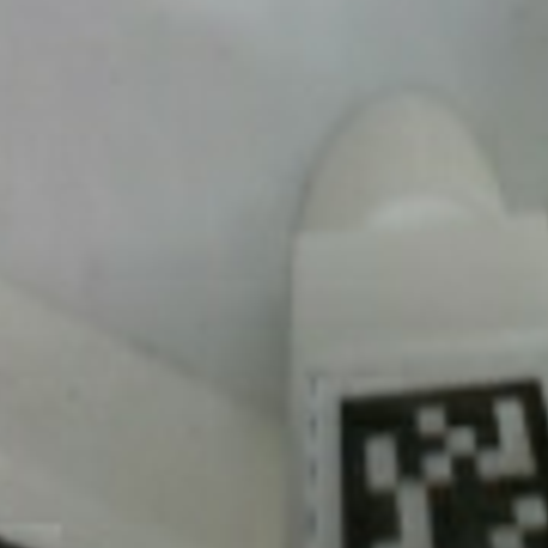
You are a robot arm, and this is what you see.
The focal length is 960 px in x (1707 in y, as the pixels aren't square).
[request] How far is pixel (x=130, y=76) from me, looking through this camera in centimeters? A rough figure will do. Digits only.
[reply] 14
[request] Determine whether pixel (x=76, y=82) is positioned at a distance of less than 30 cm from the camera. Yes or no?
[reply] yes
[request] What is the depth value of pixel (x=240, y=106) in centimeters? A rough figure will do. Digits only.
[reply] 14
